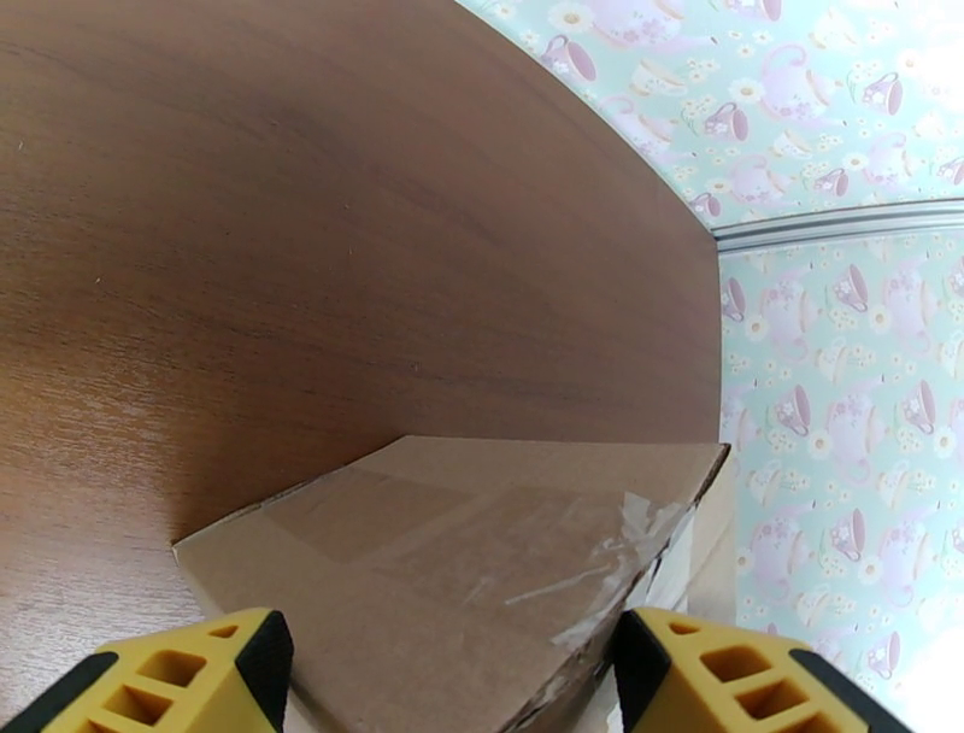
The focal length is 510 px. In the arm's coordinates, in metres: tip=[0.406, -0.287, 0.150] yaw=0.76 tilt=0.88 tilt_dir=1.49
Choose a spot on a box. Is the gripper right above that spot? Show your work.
Box: at (450, 579)
Spot straight below the gripper: (469, 627)
Offset right in the image ~ 0.013 m (as if seen from straight overhead; perspective puts the point's pixel left of the landing spot)
Offset up in the image ~ 0.002 m
Image right, in the arm's axes = (cos(yaw), sin(yaw)) = (cos(0.76), sin(0.76)) = (0.725, 0.689)
Image up, in the arm's axes = (-sin(yaw), cos(yaw)) = (-0.689, 0.725)
Move = offset right * image right + offset up * image up = 0.013 * (0.725, 0.689) + 0.002 * (-0.689, 0.725) = (0.008, 0.010) m
Target = tip + move = (0.406, -0.287) + (0.008, 0.010) = (0.414, -0.277) m
Distance to move = sqrt(0.008**2 + 0.010**2) = 0.013 m
Lined up (within 0.02 m)? 0.013 < 0.02, so yes
